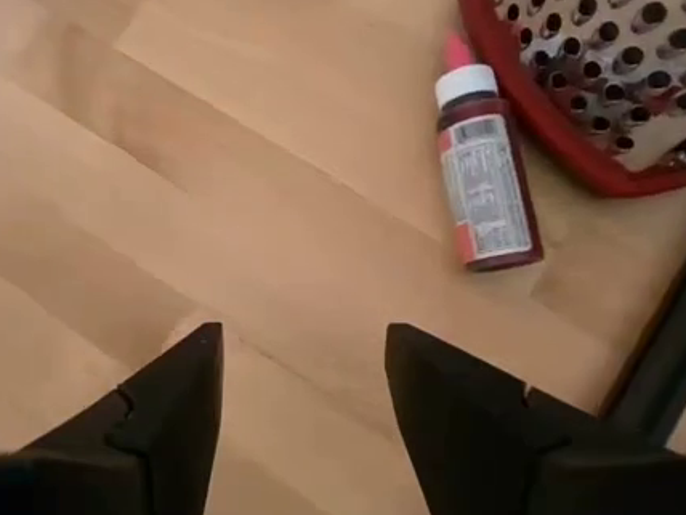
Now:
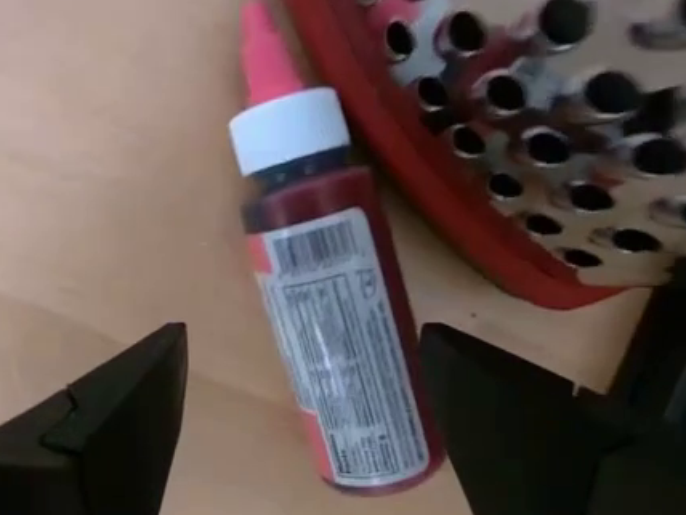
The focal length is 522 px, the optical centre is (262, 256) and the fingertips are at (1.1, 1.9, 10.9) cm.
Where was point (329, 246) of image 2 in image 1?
[482, 129]
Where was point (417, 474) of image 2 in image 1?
[524, 251]
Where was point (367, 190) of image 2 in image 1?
[506, 110]
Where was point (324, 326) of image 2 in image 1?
[477, 169]
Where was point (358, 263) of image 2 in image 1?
[497, 139]
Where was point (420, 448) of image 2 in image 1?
[526, 238]
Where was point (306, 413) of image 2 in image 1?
[461, 224]
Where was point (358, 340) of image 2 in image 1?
[494, 176]
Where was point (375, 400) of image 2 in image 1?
[502, 207]
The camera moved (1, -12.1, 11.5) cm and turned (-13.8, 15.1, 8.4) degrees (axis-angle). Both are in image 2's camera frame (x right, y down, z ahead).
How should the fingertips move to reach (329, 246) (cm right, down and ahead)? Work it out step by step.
In image 1: (482, 129)
Lens distortion: small
With the camera's turn undone = (482, 129) rotated by (13.8, -15.1, -8.4) degrees = (316, -24)
Disparity in y = -24 − 246 = -270 px
Pixels from centre = -24 − 256 = -280 px
Depth = (focal length × move down − pixels from centre × move ahead) / disparity = (522 × (-12.1) − (-280) × 11.5) / (-270) = (-6316.2 − (-3220)) / (-270) = -3096.2 / (-270) = 11.5 cm
Right of the camera = (x − centre x) × depth / focal length = (329 − 262) × 11.5 / 522 = 1.5 cm
Down from the camera = (y − centre y) × depth / focal length = (246 − 256) × 11.5 / 522 = -0.2 cm
Offset = (right, down, depth) − fingertips = (1.5, -0.2, 11.5) − (1.1, 1.9, 10.9) = (0.4, -2.1, 0.6) cm
Would the fingertips close on that exact spot? maybe
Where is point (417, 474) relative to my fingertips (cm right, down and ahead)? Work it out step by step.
In image 1: (524, 251)
Lens distortion: small
With the camera's turn undone = (524, 251) rotated by (13.8, -15.1, -8.4) degrees = (363, 101)
Disparity in y = 101 − 474 = -373 px
Pixels from centre = 101 − 256 = -155 px
Depth = (focal length × move down − pixels from centre × move ahead) / disparity = (522 × (-12.1) − (-155) × 11.5) / (-373) = (-6316.2 − (-1782.5)) / (-373) = -4533.7 / (-373) = 12.2 cm
Right of the camera = (x − centre x) × depth / focal length = (417 − 262) × 12.2 / 522 = 3.6 cm
Down from the camera = (y − centre y) × depth / focal length = (474 − 256) × 12.2 / 522 = 5.1 cm
Offset = (right, down, depth) − fingertips = (3.6, 5.1, 12.2) − (1.1, 1.9, 10.9) = (2.5, 3.2, 1.3) cm
Would the fingertips close on that exact spot? no
